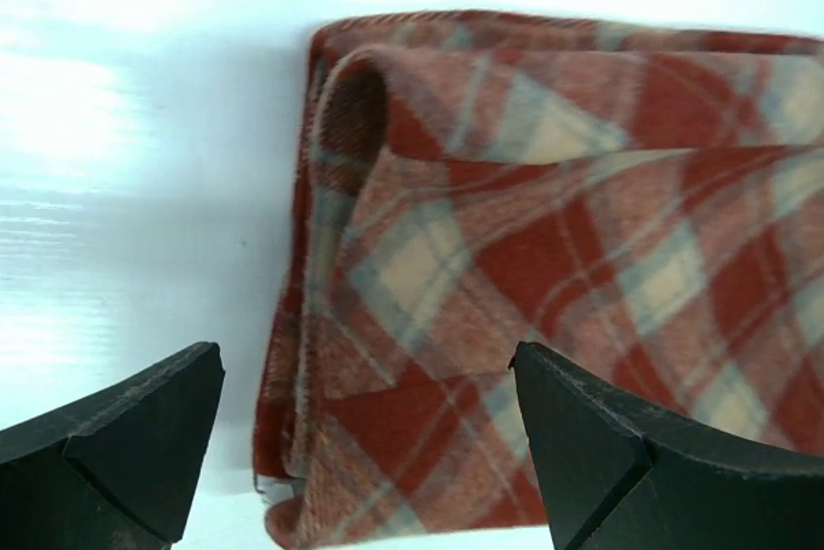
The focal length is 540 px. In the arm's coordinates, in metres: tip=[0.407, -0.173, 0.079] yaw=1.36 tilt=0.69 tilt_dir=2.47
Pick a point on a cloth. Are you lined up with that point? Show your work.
Cloth: at (596, 190)
Where the gripper would land if lowered vertically: (329, 307)
Offset right in the image ≈ 0.113 m
Offset up in the image ≈ 0.036 m
Image right, in the arm's axes = (cos(yaw), sin(yaw)) = (cos(1.36), sin(1.36)) = (0.209, 0.978)
Image up, in the arm's axes = (-sin(yaw), cos(yaw)) = (-0.978, 0.209)
Move = offset right * image right + offset up * image up = 0.113 * (0.209, 0.978) + 0.036 * (-0.978, 0.209) = (-0.012, 0.118) m
Target = tip + move = (0.407, -0.173) + (-0.012, 0.118) = (0.395, -0.055) m
Length of the move = sqrt((-0.012)^2 + 0.118^2) = 0.119 m
Lined up (within 0.02 m)? 0.119 >= 0.02, so no
